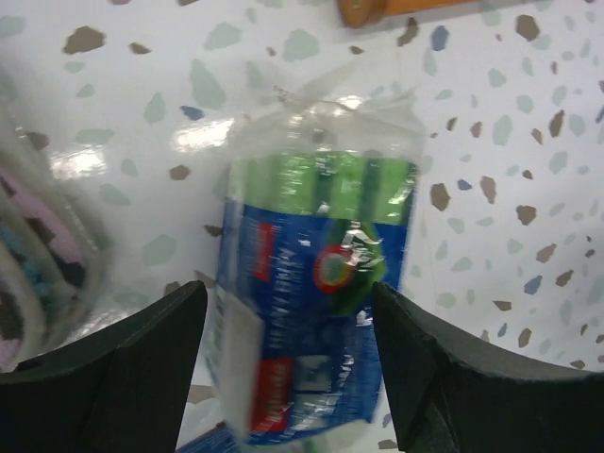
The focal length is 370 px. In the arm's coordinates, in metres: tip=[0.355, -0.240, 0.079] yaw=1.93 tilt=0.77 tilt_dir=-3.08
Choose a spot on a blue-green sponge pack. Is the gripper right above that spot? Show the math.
Blue-green sponge pack: pixel (316, 235)
Where the gripper would land: (287, 290)
Offset right in the image ≈ 0.010 m
Offset up in the image ≈ 0.023 m
Image right, in the arm's axes = (cos(yaw), sin(yaw)) = (cos(1.93), sin(1.93)) = (-0.352, 0.936)
Image up, in the arm's axes = (-sin(yaw), cos(yaw)) = (-0.936, -0.352)
Move = offset right × image right + offset up × image up = 0.010 × (-0.352, 0.936) + 0.023 × (-0.936, -0.352) = (-0.025, 0.001) m
Goal = tip + move = (0.355, -0.240) + (-0.025, 0.001) = (0.330, -0.239) m
Distance to move = √((-0.025)² + 0.001²) = 0.025 m
Lined up (within 0.02 m)? 0.025 ≥ 0.02, so no
